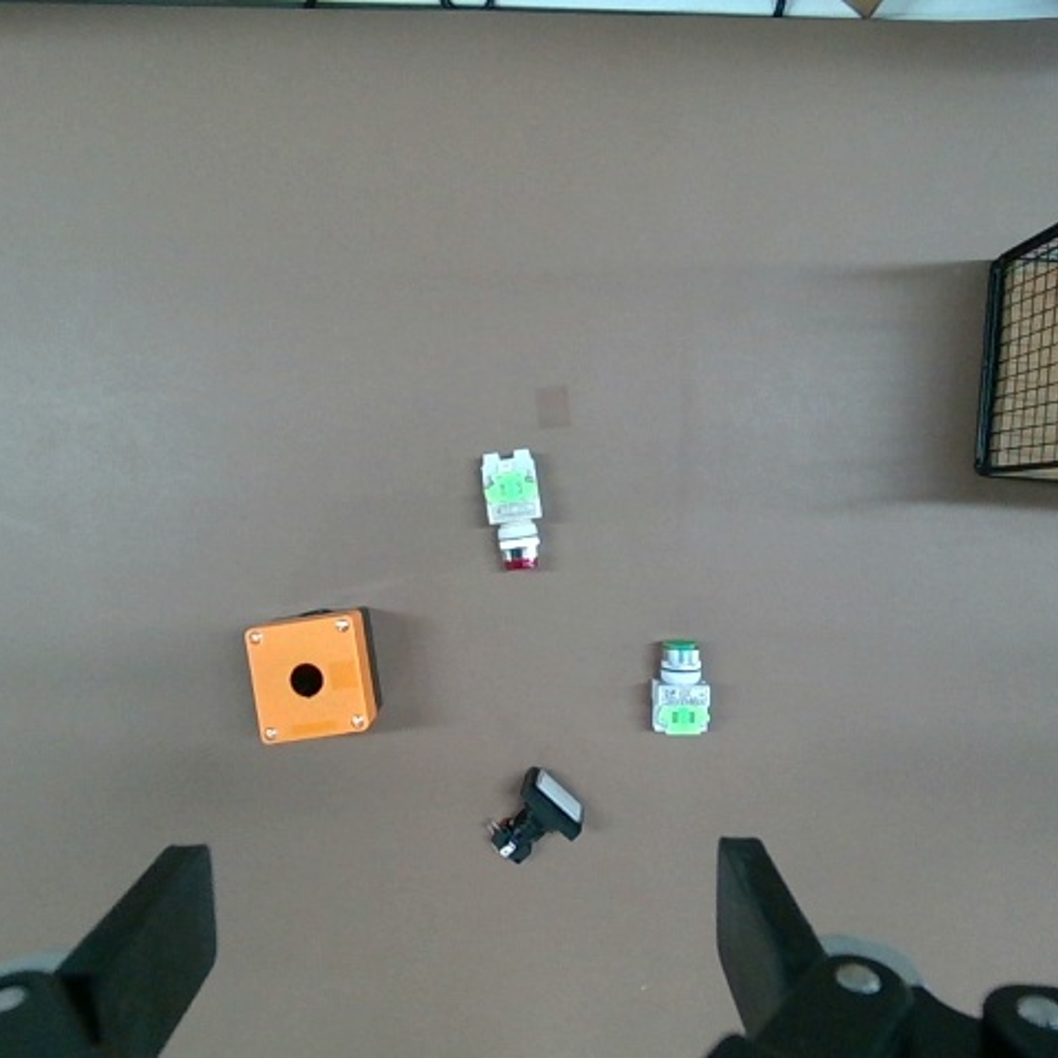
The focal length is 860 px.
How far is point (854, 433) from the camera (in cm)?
61.8
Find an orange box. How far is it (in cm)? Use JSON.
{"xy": [314, 660], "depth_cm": 55.5}
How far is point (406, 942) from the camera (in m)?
0.62
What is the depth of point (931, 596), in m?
0.62
